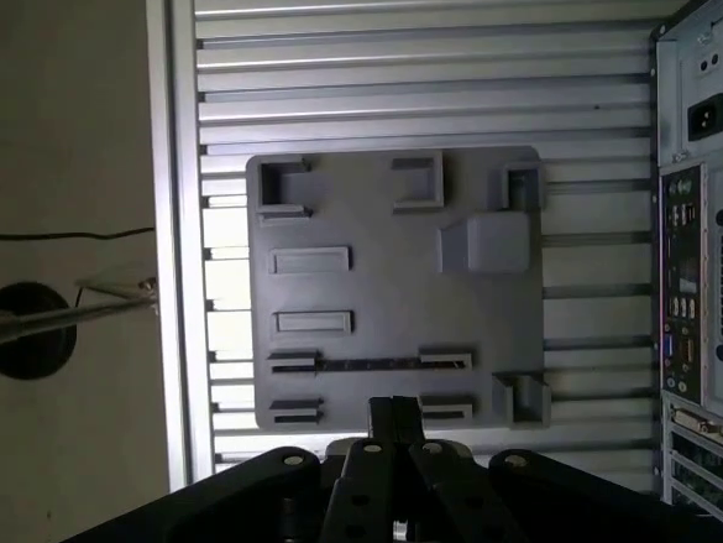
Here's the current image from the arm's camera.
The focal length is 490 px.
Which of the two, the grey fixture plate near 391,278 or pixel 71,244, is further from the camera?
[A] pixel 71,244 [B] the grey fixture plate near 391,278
[A]
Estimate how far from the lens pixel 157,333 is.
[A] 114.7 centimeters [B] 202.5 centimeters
[A]
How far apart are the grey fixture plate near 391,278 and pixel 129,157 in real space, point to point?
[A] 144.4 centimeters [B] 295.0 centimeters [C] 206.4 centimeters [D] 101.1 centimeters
[D]
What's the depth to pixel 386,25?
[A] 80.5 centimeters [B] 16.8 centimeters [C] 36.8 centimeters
[C]
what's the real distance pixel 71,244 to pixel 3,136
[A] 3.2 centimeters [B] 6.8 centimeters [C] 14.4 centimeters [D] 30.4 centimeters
[D]
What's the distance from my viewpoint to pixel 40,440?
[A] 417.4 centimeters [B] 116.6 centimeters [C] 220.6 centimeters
[B]
